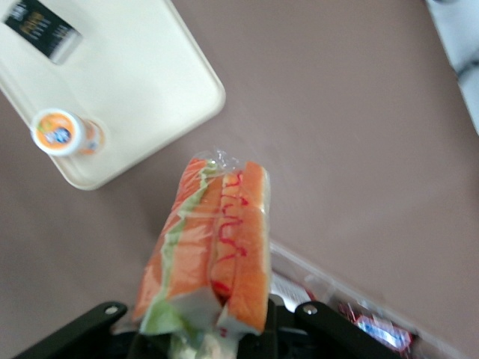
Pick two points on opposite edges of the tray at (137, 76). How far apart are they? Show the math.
Real size ≈ 27.1 cm
Opposite edges: (24, 120), (183, 22)
Size in pixels = √((183 − 24)² + (120 − 22)²) = 187 px
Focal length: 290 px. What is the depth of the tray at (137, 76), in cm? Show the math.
Depth = focal length × real size ÷ size in pixels = 290 × 27.1 ÷ 187 = 42.0 cm
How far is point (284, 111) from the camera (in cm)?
45.0
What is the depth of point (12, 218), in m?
0.417
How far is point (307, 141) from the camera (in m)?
0.457
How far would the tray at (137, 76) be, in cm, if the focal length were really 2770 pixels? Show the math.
Depth = focal length × real size ÷ size in pixels = 2770 × 27.1 ÷ 187 = 401.4 cm
